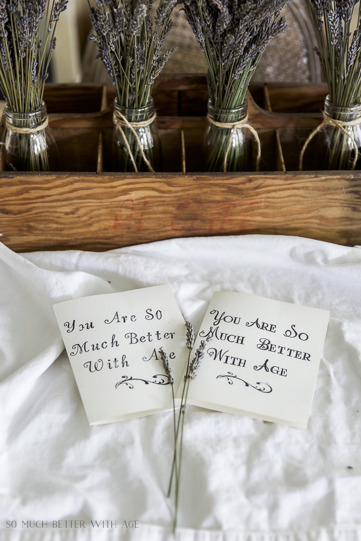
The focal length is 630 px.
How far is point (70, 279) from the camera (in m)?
0.761
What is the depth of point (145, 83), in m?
0.770
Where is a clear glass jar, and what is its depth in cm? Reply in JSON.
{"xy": [134, 147], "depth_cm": 82.3}
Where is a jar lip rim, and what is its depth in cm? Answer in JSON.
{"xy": [25, 112], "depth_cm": 77.8}
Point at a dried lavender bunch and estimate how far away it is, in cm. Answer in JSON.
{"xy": [183, 409], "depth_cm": 65.0}
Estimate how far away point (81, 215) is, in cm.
80.7
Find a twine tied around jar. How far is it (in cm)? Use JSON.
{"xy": [132, 127], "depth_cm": 79.4}
